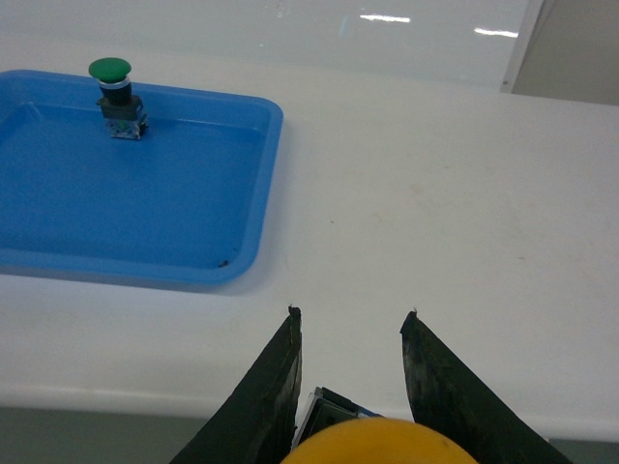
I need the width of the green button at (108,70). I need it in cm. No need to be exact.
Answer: 4 cm.
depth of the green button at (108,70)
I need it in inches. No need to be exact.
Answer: 14 in.
